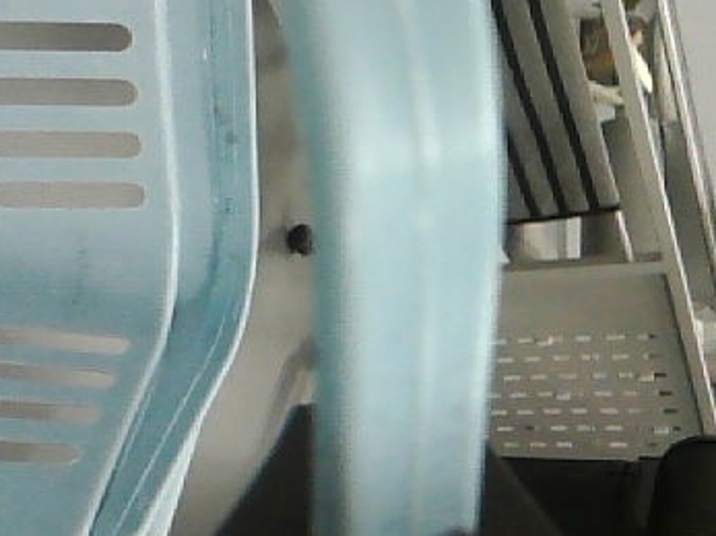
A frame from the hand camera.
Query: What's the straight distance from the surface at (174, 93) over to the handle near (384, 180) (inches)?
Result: 9.1 inches
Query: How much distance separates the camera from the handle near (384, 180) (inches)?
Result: 2.9 inches
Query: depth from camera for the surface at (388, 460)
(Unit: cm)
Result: 7.9 centimeters
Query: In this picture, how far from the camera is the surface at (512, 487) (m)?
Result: 0.088 meters
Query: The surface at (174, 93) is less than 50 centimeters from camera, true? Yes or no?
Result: Yes
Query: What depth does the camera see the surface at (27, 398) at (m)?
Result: 0.288 meters
